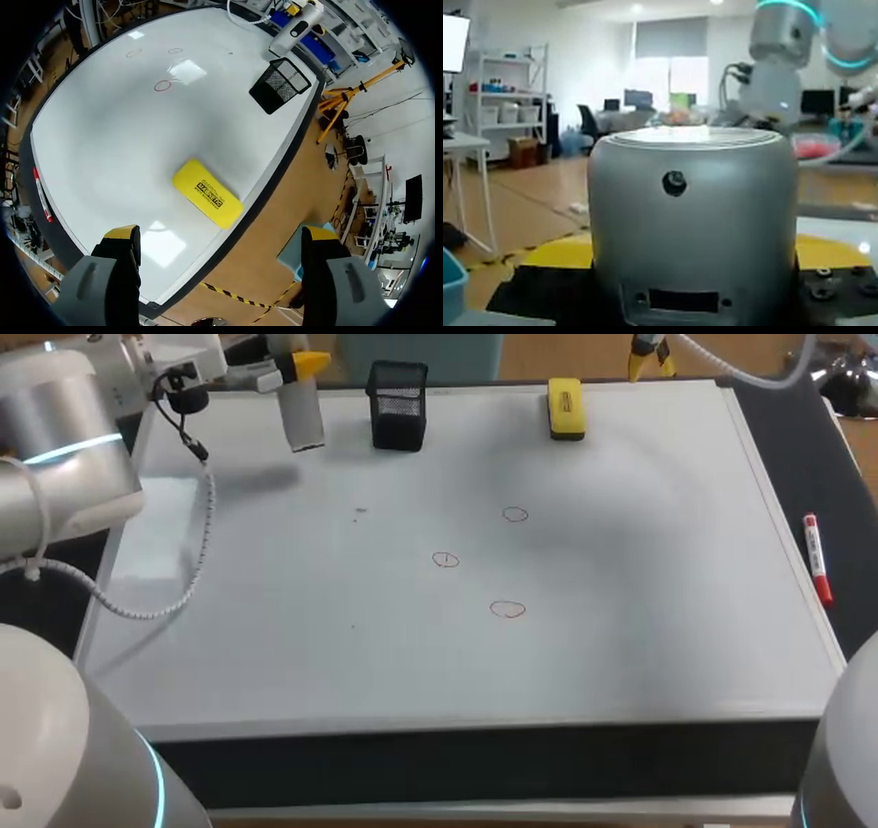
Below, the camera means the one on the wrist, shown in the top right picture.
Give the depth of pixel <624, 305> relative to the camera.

82 mm

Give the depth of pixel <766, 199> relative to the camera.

75 mm

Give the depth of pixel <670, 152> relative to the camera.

74 mm

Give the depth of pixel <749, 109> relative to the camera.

451 mm

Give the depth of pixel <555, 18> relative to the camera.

4872 mm

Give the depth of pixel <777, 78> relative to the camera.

434 mm

